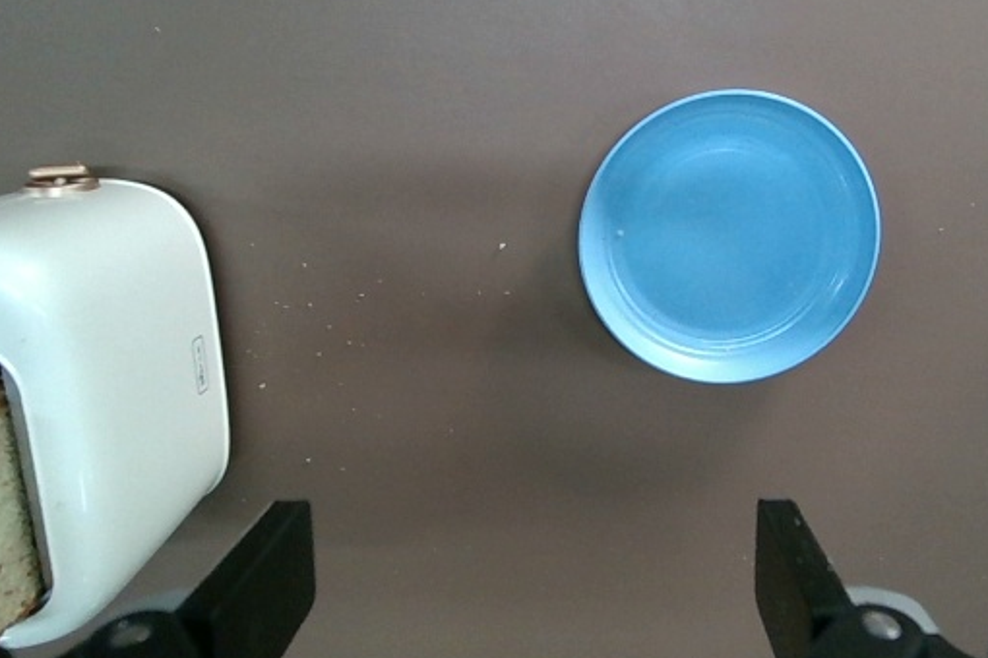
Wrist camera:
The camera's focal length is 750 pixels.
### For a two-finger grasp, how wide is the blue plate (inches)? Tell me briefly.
In reality, the blue plate is 7.8 inches wide.

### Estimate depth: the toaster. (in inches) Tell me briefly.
The z-distance from the camera to the toaster is 14.8 inches.

